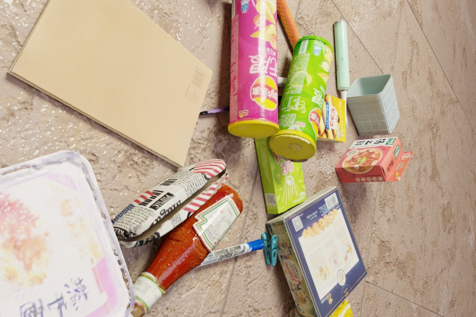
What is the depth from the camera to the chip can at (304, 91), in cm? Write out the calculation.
Edges: (321, 37), (288, 159)
True size across the line of sight ≈ 20.5 cm
Apparent size = √((321 − 288)² + (159 − 37)²) = 126 px
Focal length ≈ 410 px
Distance = focal length × true size / apparent size = 410 × 20.5 / 126 = 66.7 cm
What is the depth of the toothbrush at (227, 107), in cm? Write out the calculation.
Edges: (199, 113), (281, 98)
True size across the line of sight ≈ 12.8 cm
Apparent size = √((281 − 199)² + (113 − 98)²) = 83 px
Distance = focal length × true size / apparent size = 410 × 12.8 / 83 = 63.2 cm
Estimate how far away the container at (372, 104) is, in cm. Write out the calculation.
Edges: (372, 75), (372, 135)
True size across the line of sight ≈ 13.3 cm
Apparent size = 135 − 75 = 60 px
Distance = focal length × true size / apparent size = 410 × 13.3 / 60 = 90.9 cm
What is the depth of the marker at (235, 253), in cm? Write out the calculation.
Edges: (204, 259), (263, 242)
True size across the line of sight ≈ 8.7 cm
Apparent size = √((263 − 204)² + (259 − 242)²) = 61 px
Distance = focal length × true size / apparent size = 410 × 8.7 / 61 = 58.5 cm
